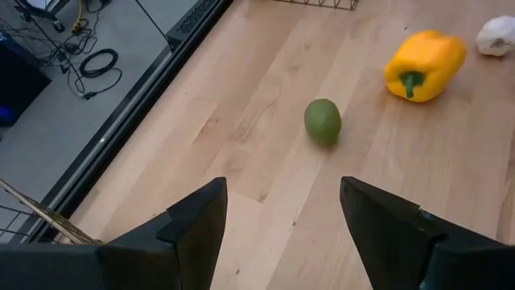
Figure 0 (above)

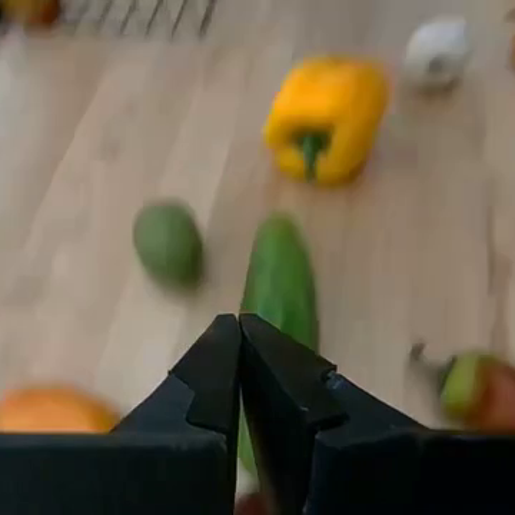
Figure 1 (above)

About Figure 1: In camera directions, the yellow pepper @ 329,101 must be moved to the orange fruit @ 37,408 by 17 cm to the left, 18 cm down and 5 cm back.
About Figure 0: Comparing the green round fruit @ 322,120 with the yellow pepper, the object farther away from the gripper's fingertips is the yellow pepper.
